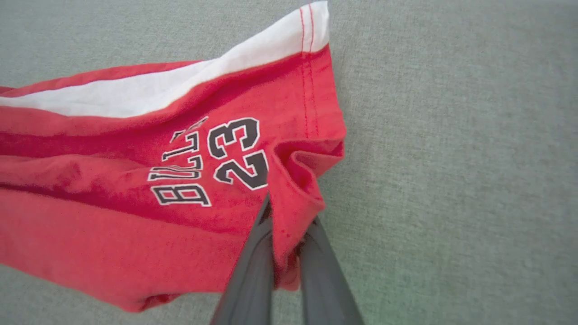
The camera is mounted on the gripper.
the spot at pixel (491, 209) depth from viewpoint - 11.0cm
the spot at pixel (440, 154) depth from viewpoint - 12.2cm
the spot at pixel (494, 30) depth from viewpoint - 14.8cm
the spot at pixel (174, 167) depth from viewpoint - 12.3cm
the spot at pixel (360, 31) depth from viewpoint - 16.2cm
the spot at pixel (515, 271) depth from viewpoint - 10.0cm
